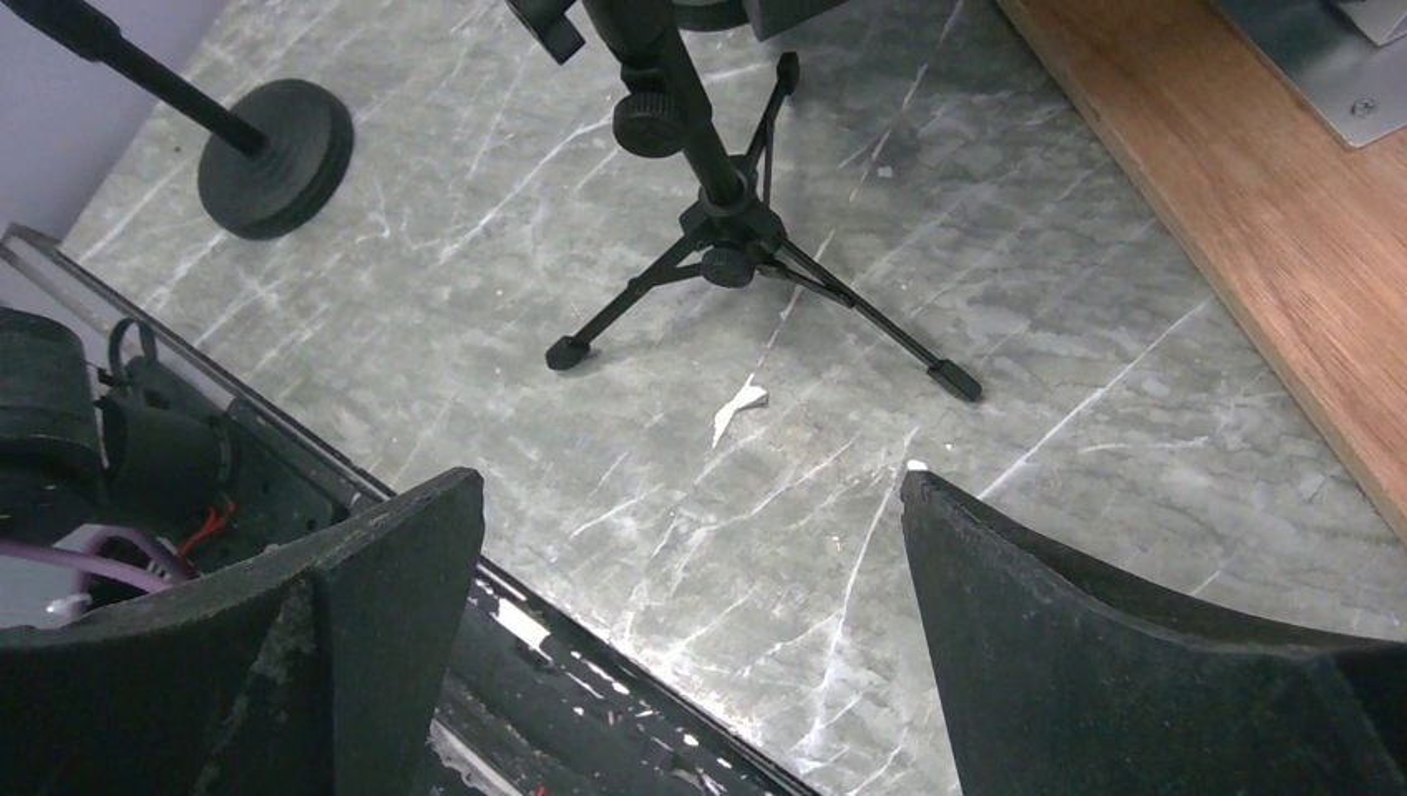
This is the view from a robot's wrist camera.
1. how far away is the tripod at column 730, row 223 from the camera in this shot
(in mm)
~282 mm
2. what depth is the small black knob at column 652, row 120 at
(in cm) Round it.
~20 cm
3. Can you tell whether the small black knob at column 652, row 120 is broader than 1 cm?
yes
